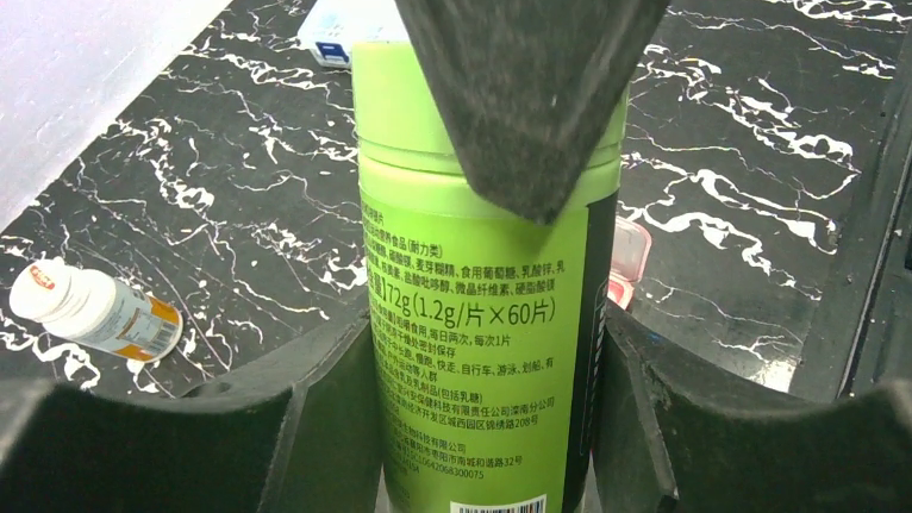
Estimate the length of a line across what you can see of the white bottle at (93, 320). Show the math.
True span ~ 5.1 cm
Edge pixels: (85, 345), (108, 275)
Span in pixels = sqrt((108 - 85)**2 + (345 - 275)**2) = 74 px
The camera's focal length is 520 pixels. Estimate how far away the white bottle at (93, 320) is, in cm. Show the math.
Distance = focal length * true span / span in pixels = 520 * 5.1 / 74 = 35.8 cm
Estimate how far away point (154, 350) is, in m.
0.407
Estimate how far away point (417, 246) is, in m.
0.084
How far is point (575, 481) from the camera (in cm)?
10.9
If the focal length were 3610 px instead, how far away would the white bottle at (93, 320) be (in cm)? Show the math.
Distance = focal length * true span / span in pixels = 3610 * 5.1 / 74 = 248.8 cm
